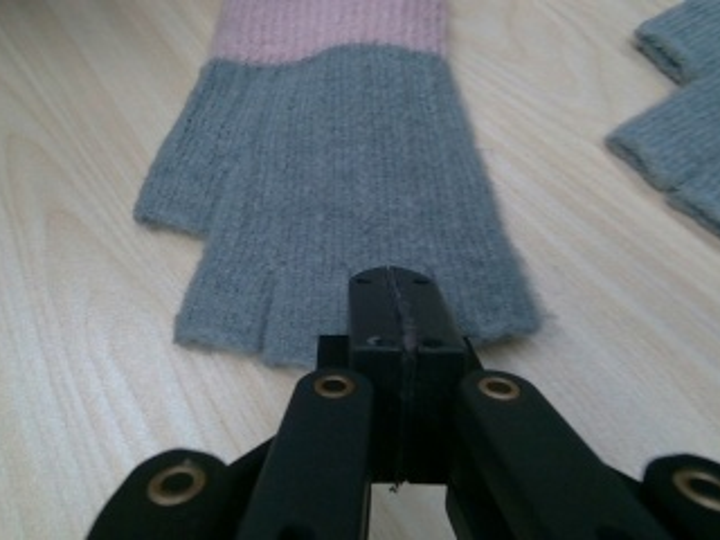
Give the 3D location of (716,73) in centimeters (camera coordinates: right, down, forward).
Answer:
(11.3, -6.3, 15.9)

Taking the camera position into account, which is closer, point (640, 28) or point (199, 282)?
point (199, 282)

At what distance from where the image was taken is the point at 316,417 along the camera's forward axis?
0.063m

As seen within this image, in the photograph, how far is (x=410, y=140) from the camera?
0.516ft

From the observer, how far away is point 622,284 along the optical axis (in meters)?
0.139

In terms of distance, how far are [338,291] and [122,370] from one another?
0.066m

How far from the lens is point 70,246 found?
15.3cm

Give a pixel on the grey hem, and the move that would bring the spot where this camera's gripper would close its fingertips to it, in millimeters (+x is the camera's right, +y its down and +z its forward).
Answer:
[347,190], offset (-8, -30, 31)

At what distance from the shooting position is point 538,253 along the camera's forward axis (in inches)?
5.67

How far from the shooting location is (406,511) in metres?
0.111

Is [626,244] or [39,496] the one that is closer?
[39,496]

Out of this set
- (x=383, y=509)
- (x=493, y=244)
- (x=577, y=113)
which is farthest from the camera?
(x=577, y=113)

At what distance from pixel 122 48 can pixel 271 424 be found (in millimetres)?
163

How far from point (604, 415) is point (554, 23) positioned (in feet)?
0.464

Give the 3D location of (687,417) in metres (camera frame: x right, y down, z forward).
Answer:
(0.080, 0.036, 0.123)

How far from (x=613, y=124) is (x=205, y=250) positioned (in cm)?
13.7

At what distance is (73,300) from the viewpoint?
0.474ft

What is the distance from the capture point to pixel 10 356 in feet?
0.453
